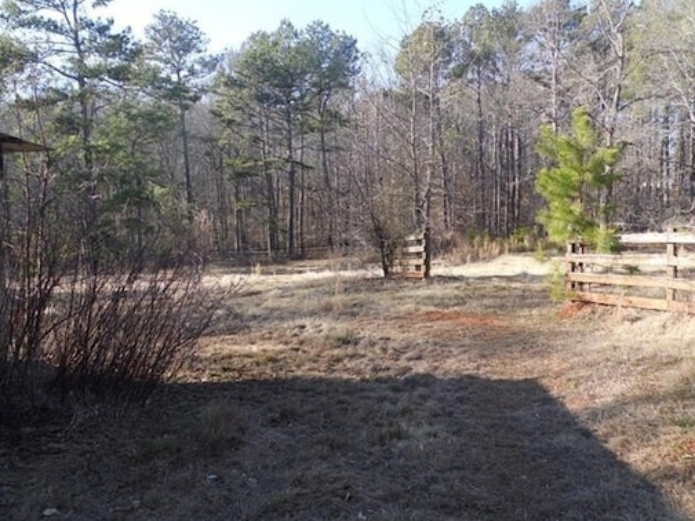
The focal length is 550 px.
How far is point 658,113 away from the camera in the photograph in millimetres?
28291

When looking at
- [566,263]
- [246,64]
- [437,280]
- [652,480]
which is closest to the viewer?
[652,480]

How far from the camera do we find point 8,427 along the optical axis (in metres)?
4.53

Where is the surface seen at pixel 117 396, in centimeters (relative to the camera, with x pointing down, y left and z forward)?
(124, 209, 519)

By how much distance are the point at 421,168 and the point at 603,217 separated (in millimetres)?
10630

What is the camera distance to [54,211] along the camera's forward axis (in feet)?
15.9

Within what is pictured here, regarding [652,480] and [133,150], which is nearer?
[652,480]

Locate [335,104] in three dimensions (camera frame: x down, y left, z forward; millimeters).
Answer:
(-8927, 657, 30992)

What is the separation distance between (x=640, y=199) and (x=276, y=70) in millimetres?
18301

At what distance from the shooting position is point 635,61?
60.4 feet

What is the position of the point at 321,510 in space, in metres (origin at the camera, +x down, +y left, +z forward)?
(1.52, 0.15, 3.42)

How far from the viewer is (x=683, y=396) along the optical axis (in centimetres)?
470

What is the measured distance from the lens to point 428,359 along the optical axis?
24.4ft

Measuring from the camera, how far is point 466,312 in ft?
35.4

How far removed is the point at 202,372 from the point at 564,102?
66.4ft

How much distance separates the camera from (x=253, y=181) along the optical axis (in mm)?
34393

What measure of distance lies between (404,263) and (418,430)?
11006 mm

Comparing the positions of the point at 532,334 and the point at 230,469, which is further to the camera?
the point at 532,334

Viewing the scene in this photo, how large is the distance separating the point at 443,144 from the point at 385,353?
18.2m

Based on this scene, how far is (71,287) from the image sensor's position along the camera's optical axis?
4999mm

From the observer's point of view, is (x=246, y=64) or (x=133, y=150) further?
(x=246, y=64)

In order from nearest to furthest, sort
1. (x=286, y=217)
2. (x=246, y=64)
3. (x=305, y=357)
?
(x=305, y=357) → (x=246, y=64) → (x=286, y=217)

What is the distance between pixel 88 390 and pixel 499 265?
15674 mm
